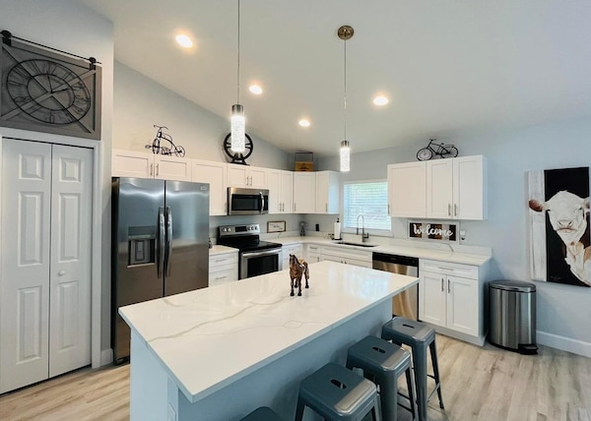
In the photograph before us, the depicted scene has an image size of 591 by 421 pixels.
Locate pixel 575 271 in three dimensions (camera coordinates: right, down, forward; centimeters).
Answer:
(300, 66, 294)

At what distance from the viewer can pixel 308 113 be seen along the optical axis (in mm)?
3752

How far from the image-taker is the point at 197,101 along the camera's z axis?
397 cm

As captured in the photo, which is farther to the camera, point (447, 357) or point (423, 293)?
point (423, 293)

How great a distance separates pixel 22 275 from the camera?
222 cm

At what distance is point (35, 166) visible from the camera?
2.27 meters

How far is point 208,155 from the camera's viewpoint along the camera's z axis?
13.6 feet

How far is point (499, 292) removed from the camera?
3.07 metres

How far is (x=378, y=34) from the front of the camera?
2.28m

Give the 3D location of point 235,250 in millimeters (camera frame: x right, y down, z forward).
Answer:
(-831, 558, 3753)

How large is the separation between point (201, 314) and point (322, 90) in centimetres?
273

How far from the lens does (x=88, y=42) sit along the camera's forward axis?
2542 mm

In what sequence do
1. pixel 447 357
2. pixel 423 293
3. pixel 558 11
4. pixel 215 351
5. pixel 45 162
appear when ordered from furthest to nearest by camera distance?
pixel 423 293 > pixel 447 357 > pixel 45 162 > pixel 558 11 > pixel 215 351

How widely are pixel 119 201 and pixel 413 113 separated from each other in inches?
134

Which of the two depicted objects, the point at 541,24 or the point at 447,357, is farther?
the point at 447,357

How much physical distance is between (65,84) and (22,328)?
2127 millimetres

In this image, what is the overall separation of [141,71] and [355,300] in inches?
148

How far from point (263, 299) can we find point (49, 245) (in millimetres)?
2060

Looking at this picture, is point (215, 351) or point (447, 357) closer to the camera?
point (215, 351)

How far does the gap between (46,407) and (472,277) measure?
4.11m

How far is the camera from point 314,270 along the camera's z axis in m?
2.59

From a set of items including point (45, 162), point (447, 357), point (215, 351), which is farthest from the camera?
point (447, 357)

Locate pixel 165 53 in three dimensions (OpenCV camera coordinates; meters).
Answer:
(-1.44, -1.74, 3.00)
